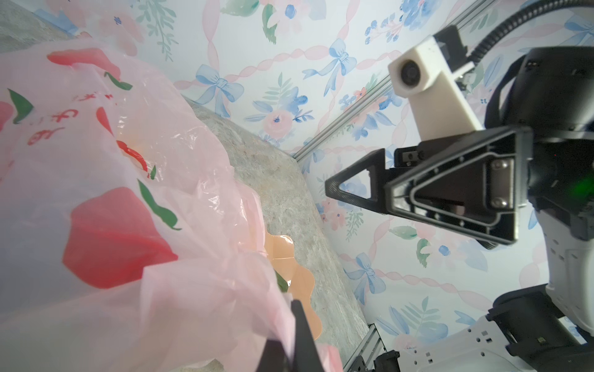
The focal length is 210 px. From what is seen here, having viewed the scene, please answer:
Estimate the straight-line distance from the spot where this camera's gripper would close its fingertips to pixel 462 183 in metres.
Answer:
0.14

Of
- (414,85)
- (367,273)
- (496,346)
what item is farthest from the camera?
(367,273)

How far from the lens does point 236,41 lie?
1.751 ft

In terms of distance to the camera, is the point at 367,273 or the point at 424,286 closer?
the point at 424,286

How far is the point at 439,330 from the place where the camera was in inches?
25.80

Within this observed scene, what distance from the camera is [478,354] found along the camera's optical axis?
0.34 m

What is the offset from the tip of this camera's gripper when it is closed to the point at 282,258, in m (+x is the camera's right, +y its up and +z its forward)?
(-0.021, -0.094, 0.382)

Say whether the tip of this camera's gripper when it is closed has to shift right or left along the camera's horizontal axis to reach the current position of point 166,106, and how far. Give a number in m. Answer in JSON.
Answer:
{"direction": "left", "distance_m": 0.162}

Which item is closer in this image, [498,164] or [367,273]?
[498,164]

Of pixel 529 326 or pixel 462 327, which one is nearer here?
pixel 529 326

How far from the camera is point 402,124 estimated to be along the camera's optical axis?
80.9 cm

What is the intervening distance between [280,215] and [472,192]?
525 mm

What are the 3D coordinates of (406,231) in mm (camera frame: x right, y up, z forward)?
(412, -137, 745)

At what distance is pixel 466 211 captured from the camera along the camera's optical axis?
147mm

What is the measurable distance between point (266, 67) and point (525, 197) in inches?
25.25

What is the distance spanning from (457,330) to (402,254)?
0.24 m

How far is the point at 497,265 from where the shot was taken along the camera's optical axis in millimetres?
598

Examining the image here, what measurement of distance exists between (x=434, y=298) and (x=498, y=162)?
0.71m

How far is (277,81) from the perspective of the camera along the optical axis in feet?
2.21

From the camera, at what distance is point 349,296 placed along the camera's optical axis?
0.72m

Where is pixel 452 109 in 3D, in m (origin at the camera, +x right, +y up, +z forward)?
(0.130, 0.061, 0.168)

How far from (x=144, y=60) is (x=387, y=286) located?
962 millimetres

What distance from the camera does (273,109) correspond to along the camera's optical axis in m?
0.76

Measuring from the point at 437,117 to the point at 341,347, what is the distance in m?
0.58

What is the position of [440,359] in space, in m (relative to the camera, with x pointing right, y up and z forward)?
(0.269, -0.286, 0.376)

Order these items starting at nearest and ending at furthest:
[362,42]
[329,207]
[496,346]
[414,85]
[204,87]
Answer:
1. [414,85]
2. [496,346]
3. [204,87]
4. [362,42]
5. [329,207]

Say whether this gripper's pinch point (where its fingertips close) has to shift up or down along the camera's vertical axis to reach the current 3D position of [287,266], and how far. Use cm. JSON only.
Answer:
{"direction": "down", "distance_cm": 11.1}
